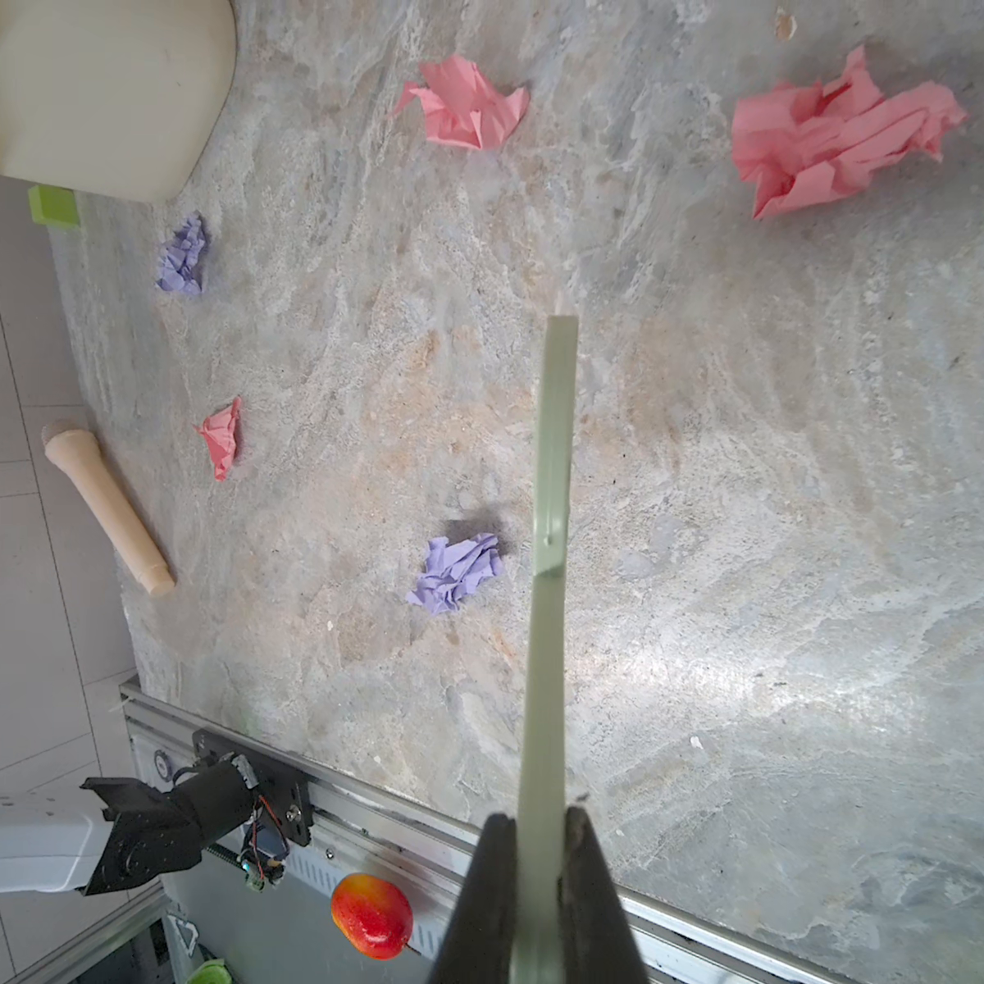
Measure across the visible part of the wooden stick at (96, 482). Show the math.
Actual span ≈ 23.6 cm
Opposite edges: (53, 423), (173, 587)
Span in the image = √((173 - 53)² + (587 - 423)²) = 203 px
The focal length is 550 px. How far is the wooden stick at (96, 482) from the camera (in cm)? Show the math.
Depth = focal length · actual span / span in the image = 550 · 23.6 / 203 = 63.9 cm
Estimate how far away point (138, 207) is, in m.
0.514
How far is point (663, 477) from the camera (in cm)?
28.0
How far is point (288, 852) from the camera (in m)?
0.551
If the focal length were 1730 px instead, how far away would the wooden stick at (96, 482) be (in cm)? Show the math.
Depth = focal length · actual span / span in the image = 1730 · 23.6 / 203 = 201.1 cm
